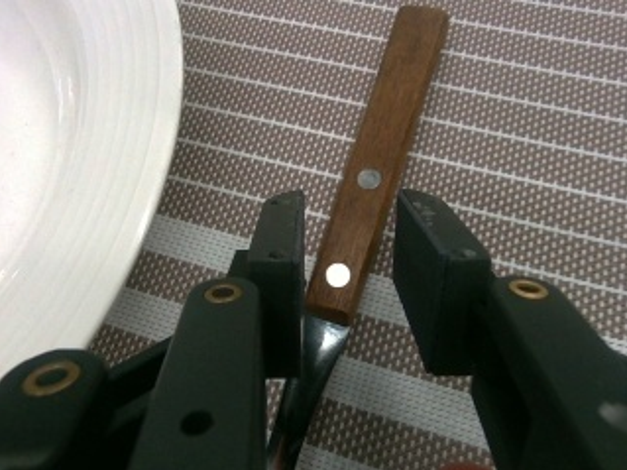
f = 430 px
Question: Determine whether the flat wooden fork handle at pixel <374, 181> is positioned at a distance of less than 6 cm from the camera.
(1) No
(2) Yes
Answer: 1

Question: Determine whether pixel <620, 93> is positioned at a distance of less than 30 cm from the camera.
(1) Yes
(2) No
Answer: 1

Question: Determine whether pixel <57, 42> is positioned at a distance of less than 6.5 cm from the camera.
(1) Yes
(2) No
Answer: 2

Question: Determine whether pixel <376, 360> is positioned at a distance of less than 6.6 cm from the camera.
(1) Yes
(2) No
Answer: 2

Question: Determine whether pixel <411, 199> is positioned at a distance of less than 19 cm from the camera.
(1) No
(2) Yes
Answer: 2

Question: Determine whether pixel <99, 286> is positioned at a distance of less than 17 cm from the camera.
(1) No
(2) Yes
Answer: 2

